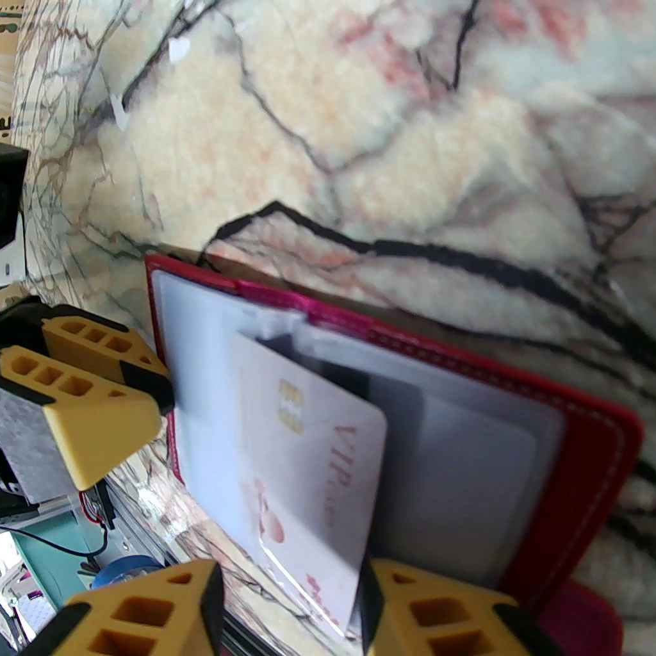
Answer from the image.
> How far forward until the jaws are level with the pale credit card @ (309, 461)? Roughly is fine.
2 centimetres
